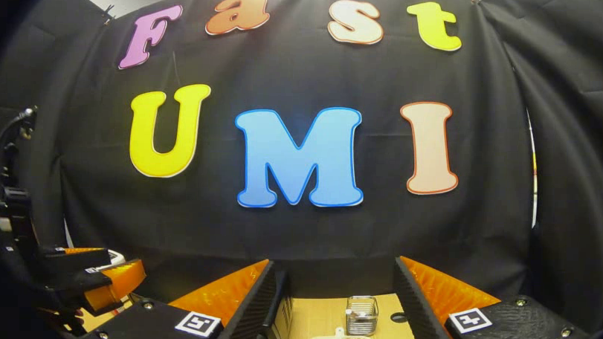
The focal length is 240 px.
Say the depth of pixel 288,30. 623 millimeters
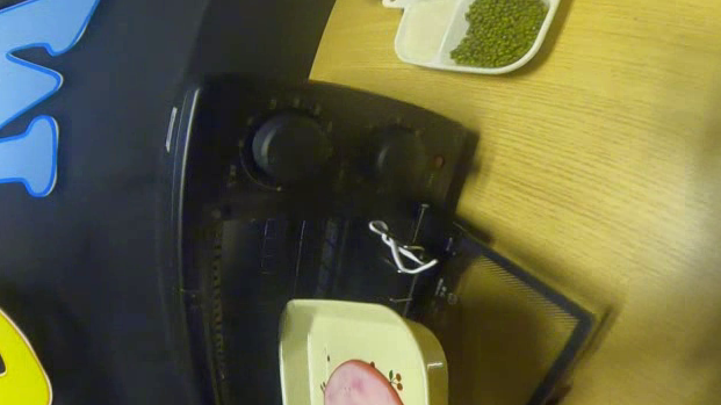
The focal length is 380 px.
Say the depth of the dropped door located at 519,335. 180 millimeters
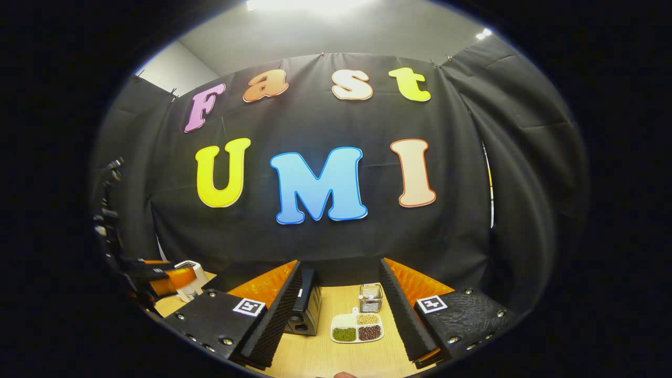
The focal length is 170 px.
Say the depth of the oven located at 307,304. 318 millimeters
